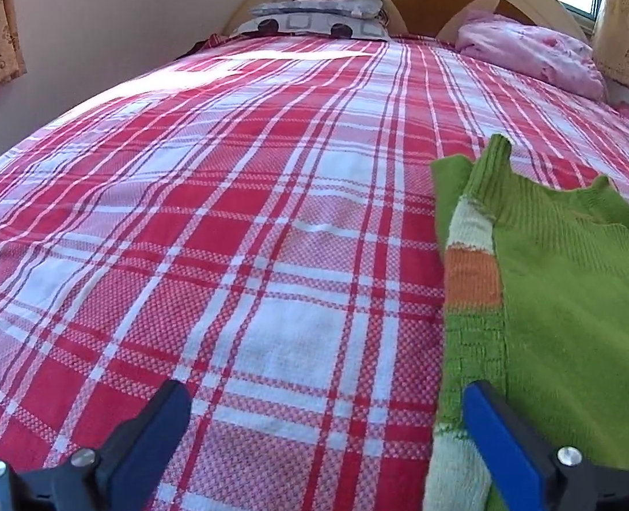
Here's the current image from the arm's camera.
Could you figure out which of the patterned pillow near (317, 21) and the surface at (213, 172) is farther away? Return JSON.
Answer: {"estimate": "patterned pillow near (317, 21)"}
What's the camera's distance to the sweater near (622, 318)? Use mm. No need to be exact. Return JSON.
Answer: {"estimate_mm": 129}
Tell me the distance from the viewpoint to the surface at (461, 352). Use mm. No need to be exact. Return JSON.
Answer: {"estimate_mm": 121}
